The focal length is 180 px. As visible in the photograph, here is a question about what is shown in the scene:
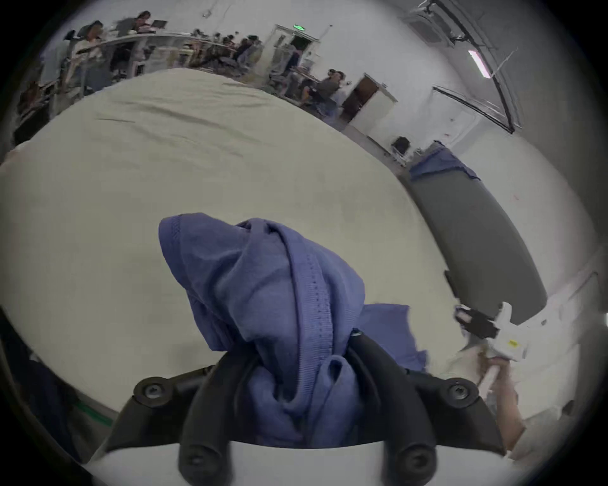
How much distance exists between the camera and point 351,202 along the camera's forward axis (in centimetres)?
59.2

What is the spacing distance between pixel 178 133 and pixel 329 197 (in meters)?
0.472

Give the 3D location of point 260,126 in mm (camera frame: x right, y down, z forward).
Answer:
(-165, -442, 578)

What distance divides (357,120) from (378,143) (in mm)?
1436

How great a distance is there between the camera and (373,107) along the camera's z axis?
5.318 metres

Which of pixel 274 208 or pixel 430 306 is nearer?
pixel 274 208

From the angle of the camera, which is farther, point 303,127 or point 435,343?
point 303,127

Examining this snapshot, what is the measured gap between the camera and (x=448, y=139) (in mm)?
5128

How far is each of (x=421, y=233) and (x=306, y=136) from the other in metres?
0.847

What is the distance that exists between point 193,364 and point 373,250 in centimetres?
49.7

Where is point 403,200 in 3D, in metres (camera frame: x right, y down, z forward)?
(0.692, -0.303, 1.118)

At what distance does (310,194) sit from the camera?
480mm

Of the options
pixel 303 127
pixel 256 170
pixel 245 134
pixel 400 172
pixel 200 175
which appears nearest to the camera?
pixel 200 175

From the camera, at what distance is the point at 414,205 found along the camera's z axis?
1.170 metres

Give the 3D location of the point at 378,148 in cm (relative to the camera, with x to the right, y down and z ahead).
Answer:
(300.6, -384.2, 629.1)

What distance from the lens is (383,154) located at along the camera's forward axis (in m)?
6.130

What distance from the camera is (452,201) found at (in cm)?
88.5

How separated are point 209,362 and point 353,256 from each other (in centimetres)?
37.3

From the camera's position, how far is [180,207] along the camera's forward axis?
0.854 feet

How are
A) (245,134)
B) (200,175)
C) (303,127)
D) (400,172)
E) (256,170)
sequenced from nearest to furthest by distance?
(200,175) < (256,170) < (245,134) < (303,127) < (400,172)

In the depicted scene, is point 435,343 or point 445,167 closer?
point 435,343

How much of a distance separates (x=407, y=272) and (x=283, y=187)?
491mm

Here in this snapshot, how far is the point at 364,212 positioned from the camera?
0.610 m
